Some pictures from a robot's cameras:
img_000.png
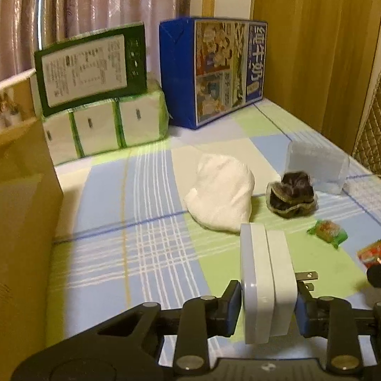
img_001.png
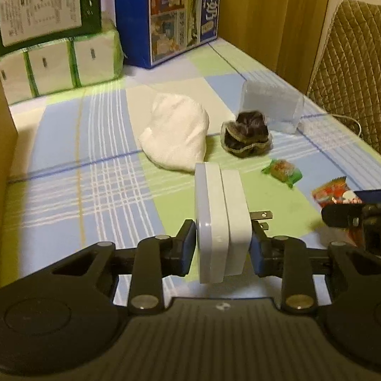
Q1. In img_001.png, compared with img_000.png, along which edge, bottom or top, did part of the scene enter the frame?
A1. bottom

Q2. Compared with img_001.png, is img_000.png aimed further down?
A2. no

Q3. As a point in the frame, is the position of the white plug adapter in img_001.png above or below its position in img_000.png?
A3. above

